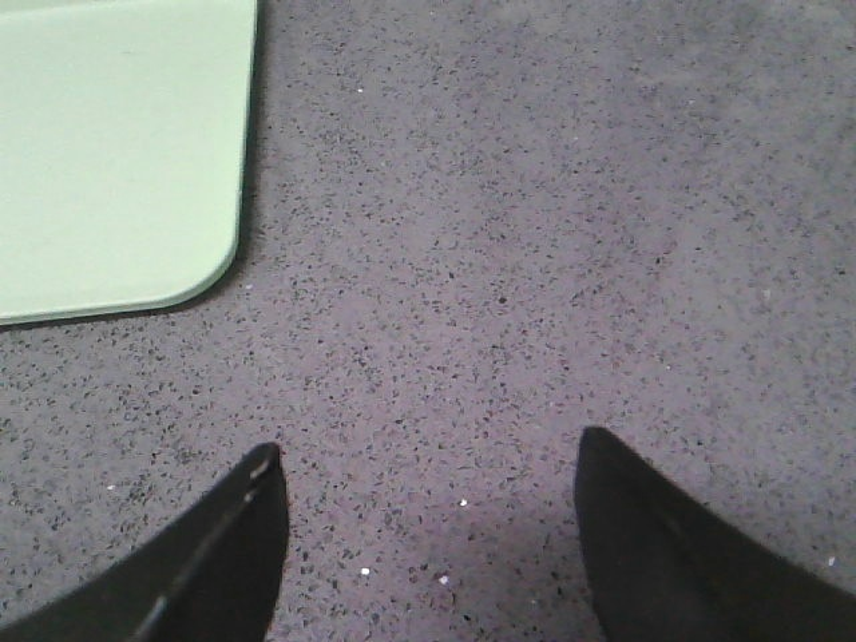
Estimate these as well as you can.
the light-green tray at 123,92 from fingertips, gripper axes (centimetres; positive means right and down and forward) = (-18.1, -5.1, +30.9)
